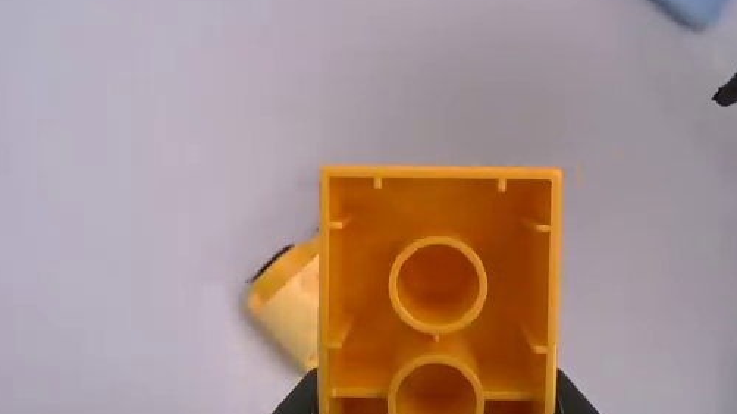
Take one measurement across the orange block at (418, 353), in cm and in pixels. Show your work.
Actual size: about 3.0 cm
Edge pixels: (319, 353), (555, 355)
Size in pixels = sqrt((555 - 319)^2 + (355 - 353)^2) = 236 px
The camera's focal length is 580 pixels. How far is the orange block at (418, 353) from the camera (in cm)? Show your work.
Distance = focal length * actual size / size in pixels = 580 * 3.0 / 236 = 7.4 cm
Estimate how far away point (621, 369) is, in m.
0.347
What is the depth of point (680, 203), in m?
0.427
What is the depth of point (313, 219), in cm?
31.2
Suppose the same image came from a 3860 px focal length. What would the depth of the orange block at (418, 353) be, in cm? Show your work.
Distance = focal length * actual size / size in pixels = 3860 * 3.0 / 236 = 49.1 cm
